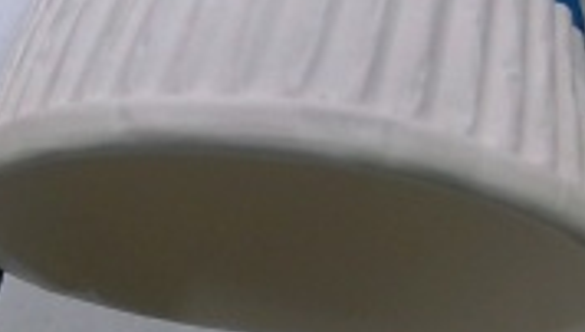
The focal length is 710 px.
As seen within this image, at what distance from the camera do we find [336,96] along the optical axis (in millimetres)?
54

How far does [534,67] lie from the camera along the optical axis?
0.214ft

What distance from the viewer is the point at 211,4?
2.33 inches

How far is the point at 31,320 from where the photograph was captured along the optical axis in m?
0.231

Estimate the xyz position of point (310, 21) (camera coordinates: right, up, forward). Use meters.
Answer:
(0.001, 0.012, 0.058)

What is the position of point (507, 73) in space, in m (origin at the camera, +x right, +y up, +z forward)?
(0.018, 0.008, 0.062)

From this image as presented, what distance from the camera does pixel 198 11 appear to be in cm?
5.9

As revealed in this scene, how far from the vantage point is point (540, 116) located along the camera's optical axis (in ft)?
0.207

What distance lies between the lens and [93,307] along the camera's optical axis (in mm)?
239

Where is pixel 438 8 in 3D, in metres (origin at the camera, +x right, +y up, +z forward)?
(0.012, 0.013, 0.061)

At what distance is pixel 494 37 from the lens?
0.207ft

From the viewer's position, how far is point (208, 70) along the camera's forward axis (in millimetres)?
56
